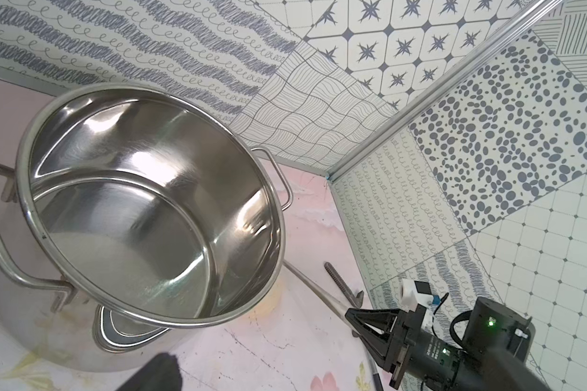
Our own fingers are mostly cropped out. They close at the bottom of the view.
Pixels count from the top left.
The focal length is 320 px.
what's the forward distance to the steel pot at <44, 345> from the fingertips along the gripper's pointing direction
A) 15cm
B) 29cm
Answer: A
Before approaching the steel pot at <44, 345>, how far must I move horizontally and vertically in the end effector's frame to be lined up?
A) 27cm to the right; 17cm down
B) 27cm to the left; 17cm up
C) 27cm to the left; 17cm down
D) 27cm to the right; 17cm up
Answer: C
